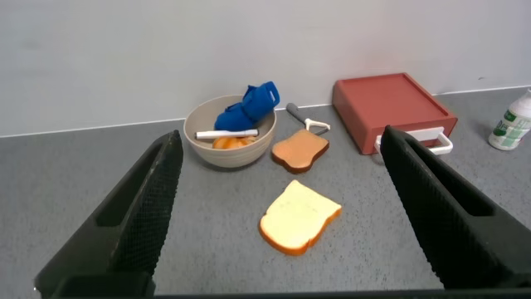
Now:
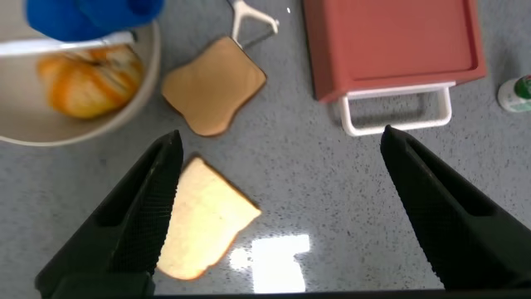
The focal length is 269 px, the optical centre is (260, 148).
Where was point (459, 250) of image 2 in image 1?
on the gripper
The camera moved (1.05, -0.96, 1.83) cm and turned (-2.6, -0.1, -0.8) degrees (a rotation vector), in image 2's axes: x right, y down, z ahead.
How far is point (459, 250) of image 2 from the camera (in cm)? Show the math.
Match in image 1: it moves with the camera, so can't triangulate
Depth by eye ~ 7.3 cm
